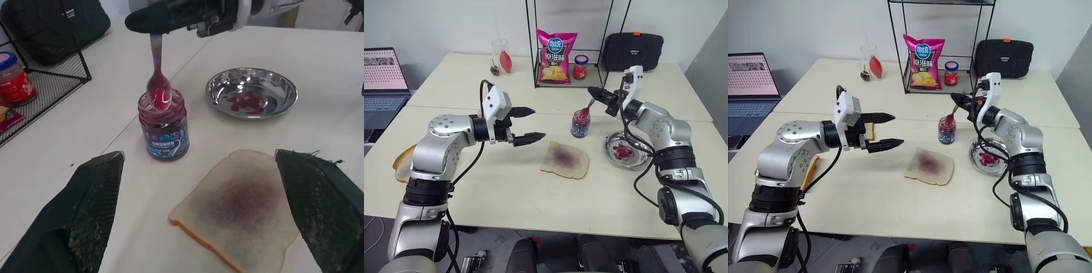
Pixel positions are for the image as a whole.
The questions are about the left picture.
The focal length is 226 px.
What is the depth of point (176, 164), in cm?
29.0
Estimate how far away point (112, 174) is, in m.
0.09
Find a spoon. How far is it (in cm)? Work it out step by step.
Location: (157, 79)
Opposite edges: (158, 35), (158, 110)
Size in the image = 110 - 35 = 75 px
Real size ≈ 7.5 cm
Depth = focal length · real size / size in the image = 226 · 7.5 / 75 = 22.6 cm
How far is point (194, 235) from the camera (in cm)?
21.7
